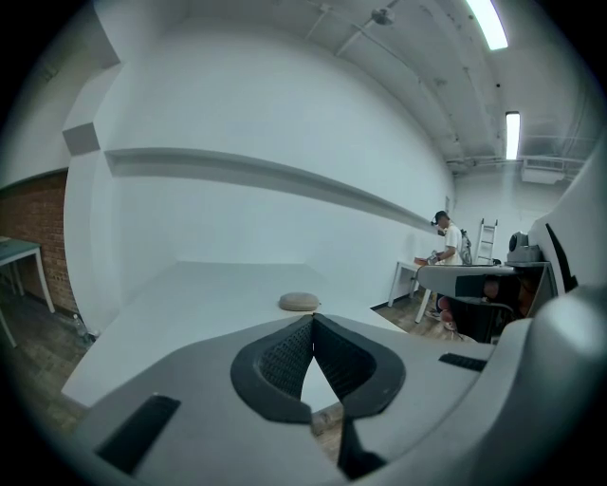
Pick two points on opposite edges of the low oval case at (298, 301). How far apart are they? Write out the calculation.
Real size ≈ 18.2 cm
Edges: (278, 301), (319, 301)
Size in pixels = 319 − 278 = 41 px
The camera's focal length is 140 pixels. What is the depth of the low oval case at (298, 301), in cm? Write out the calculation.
Depth = focal length × real size / size in pixels = 140 × 18.2 / 41 = 62.1 cm
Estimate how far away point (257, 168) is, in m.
1.03
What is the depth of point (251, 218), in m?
1.09
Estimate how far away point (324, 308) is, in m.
0.63
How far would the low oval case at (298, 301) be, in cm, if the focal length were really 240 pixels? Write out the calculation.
Depth = focal length × real size / size in pixels = 240 × 18.2 / 41 = 106.5 cm
